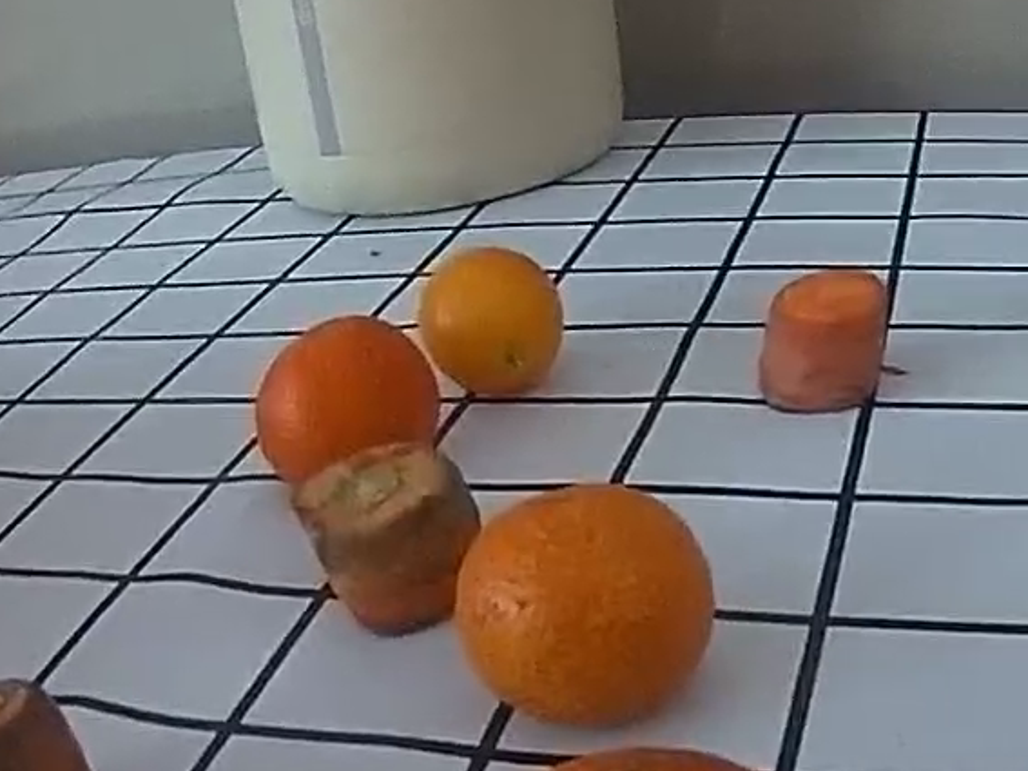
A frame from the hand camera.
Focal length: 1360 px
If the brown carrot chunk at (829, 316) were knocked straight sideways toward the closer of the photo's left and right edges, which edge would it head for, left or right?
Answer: right
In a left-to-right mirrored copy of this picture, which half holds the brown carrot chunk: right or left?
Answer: left
